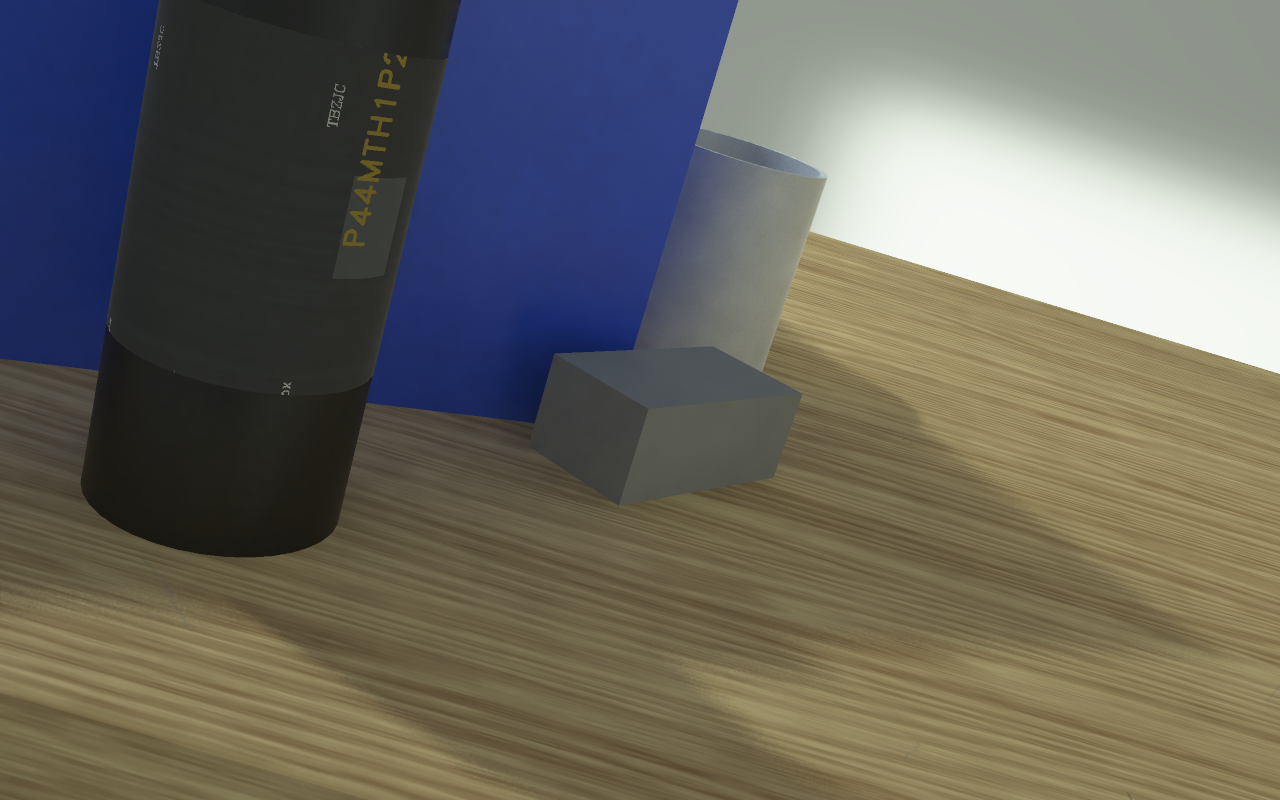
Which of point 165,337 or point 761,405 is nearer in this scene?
point 165,337

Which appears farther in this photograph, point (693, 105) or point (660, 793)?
point (693, 105)

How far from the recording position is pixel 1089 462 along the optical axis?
570 mm

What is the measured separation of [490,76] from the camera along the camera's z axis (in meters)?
0.369

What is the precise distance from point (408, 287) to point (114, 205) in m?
0.084

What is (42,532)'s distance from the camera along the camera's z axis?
277 millimetres

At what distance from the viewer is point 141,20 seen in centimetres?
33.0

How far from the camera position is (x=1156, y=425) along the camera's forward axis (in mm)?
675

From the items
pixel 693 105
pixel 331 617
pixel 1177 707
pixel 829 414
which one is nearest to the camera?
pixel 331 617

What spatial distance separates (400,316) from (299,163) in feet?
0.428

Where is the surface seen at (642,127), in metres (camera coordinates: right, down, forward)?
(0.001, -0.082, 0.393)

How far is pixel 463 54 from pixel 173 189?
12.3 centimetres

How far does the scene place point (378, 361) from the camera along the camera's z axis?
0.392 meters

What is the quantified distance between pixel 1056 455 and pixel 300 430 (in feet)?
1.243

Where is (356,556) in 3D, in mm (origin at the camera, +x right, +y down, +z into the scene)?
(-67, 37, 306)

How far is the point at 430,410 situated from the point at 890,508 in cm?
15.8

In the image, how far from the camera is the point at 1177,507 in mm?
543

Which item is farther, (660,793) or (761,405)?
(761,405)

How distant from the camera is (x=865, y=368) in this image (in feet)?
2.005

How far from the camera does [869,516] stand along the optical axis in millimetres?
429

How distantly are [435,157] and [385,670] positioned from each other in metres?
0.165

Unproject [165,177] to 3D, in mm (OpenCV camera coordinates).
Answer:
(-96, -45, 264)

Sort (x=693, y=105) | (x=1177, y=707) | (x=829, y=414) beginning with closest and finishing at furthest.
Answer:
(x=1177, y=707)
(x=693, y=105)
(x=829, y=414)
